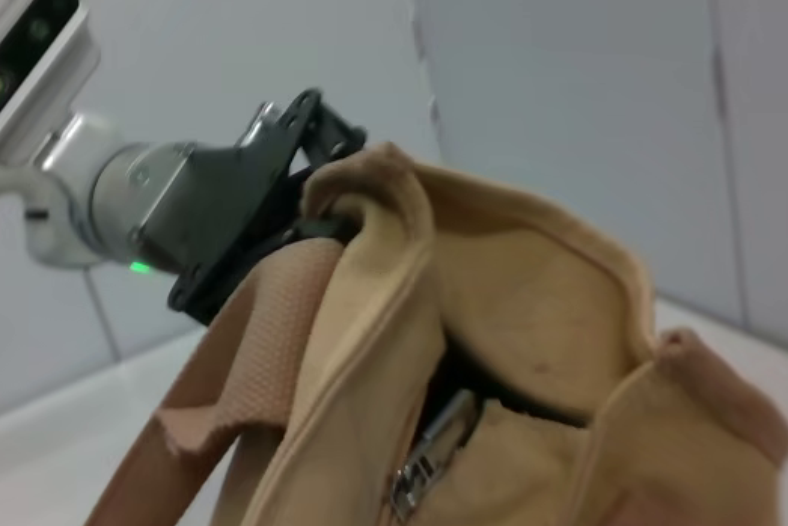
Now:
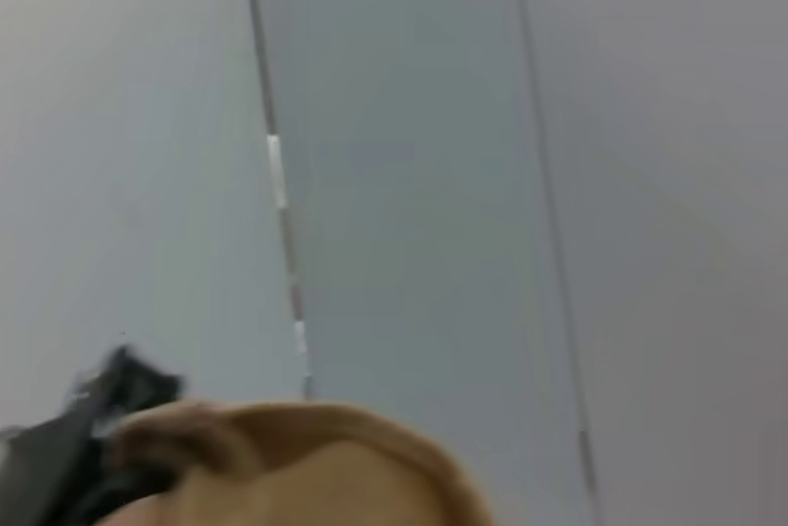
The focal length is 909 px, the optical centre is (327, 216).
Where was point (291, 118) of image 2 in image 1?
out of view
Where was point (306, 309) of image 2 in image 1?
out of view
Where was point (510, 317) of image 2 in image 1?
out of view
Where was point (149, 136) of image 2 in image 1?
out of view
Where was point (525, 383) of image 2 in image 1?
[652, 6]
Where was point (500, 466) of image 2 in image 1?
[622, 92]
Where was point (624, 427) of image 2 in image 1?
[762, 44]
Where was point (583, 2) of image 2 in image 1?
out of view
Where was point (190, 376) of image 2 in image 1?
[297, 27]
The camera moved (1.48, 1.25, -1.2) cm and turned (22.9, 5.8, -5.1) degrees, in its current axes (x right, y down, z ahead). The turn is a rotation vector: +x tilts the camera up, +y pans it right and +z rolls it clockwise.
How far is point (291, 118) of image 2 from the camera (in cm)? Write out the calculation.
In image 1: out of view, so can't triangulate
Estimated depth ≈ 95.6 cm
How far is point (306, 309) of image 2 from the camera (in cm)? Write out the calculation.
In image 1: out of view, so can't triangulate
Estimated depth ≈ 97.1 cm
